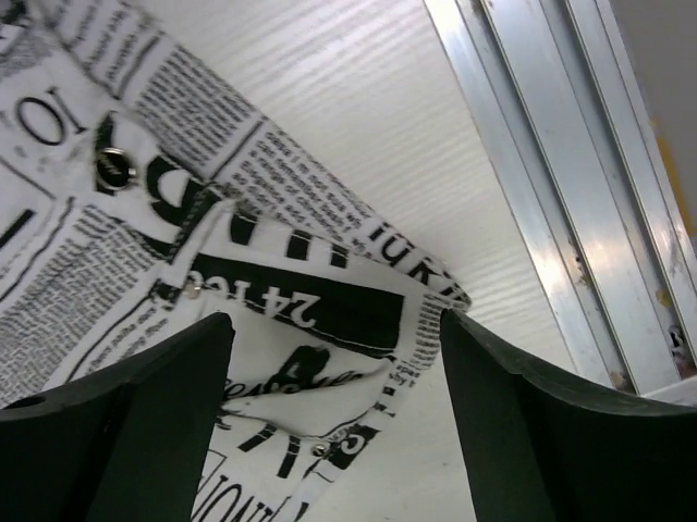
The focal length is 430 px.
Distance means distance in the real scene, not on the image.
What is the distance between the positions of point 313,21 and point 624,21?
0.389 feet

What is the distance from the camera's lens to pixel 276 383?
20.2 cm

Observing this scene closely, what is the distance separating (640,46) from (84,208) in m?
0.235

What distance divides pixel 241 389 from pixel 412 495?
10.4 centimetres

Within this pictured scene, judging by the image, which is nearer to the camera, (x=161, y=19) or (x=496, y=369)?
(x=496, y=369)

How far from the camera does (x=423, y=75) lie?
16.8 cm

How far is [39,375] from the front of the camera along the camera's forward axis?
211mm

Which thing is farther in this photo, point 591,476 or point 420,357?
point 420,357

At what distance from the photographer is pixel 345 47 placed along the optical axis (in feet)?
0.551

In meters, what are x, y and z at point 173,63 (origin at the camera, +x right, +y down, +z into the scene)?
(-0.072, -0.082, 0.174)

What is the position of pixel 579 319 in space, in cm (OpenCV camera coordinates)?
(10.5, 2.5, 19.5)

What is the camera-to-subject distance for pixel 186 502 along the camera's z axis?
0.353 ft

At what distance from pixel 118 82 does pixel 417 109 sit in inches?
4.90

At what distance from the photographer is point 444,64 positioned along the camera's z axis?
0.167m

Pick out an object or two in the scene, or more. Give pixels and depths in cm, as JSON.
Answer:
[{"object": "aluminium track", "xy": [545, 185], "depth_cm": 17.9}, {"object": "buttoned waist", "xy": [163, 218], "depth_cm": 18.1}]

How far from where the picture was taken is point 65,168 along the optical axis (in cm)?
18.0

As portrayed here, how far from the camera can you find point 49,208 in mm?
188

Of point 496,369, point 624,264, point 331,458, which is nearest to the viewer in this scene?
point 496,369
